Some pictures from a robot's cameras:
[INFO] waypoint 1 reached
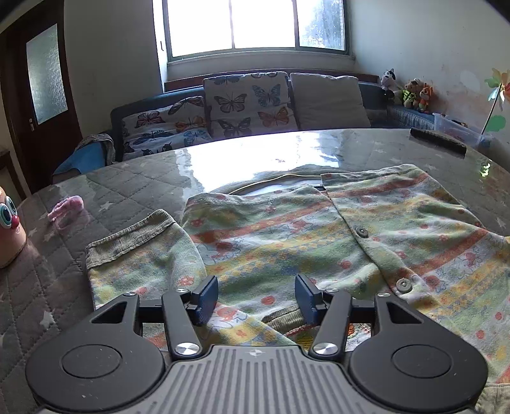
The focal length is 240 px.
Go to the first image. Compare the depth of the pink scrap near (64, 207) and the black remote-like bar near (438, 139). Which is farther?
black remote-like bar
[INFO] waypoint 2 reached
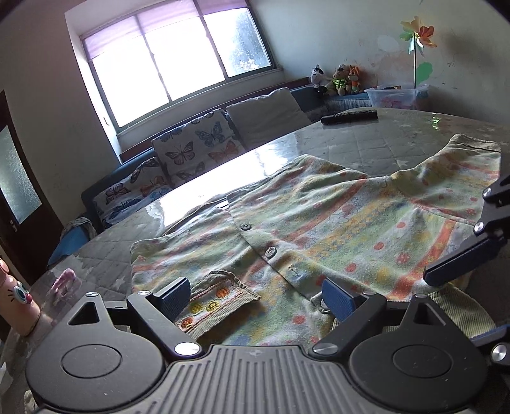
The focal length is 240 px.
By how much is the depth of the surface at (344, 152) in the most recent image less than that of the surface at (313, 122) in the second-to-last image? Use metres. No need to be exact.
1.22
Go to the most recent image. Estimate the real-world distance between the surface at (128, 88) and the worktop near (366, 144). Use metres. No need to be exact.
2.70
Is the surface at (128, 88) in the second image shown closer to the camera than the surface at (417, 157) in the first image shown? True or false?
False
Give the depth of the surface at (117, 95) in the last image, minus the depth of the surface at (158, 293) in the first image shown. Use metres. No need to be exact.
1.84
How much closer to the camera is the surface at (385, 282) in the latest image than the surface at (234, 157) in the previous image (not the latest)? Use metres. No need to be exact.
0.22
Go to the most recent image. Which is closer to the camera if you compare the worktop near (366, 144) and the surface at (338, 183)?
surface at (338, 183)
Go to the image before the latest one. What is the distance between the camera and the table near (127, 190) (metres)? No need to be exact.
0.32
